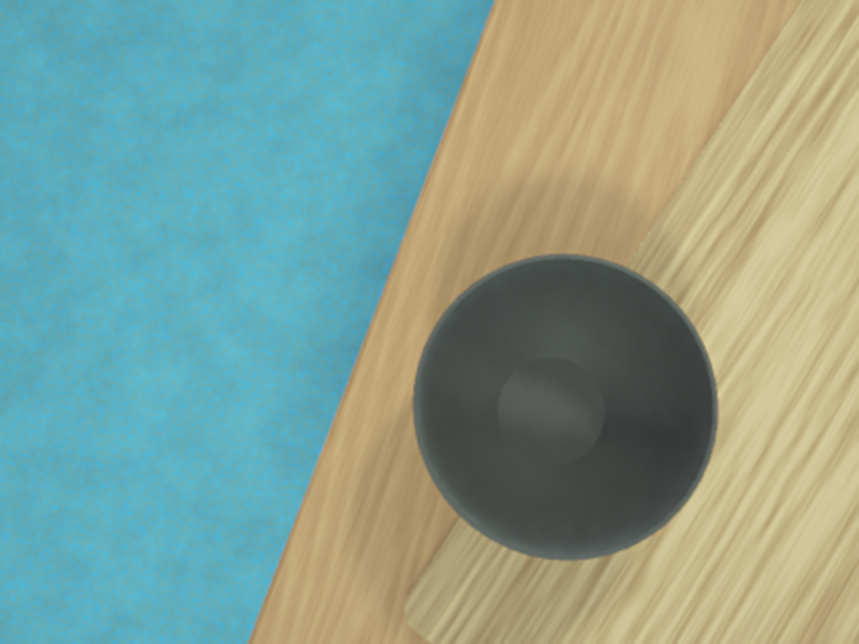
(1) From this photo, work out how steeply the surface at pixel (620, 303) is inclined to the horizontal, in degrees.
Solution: 68
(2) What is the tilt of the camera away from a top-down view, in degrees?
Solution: 10
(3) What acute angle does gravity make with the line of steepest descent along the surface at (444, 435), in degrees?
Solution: 28
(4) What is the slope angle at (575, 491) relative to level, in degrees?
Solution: 44
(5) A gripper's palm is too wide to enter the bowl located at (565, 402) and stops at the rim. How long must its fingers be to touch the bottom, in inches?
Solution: 1.9
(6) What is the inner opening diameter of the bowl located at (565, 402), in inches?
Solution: 3.6
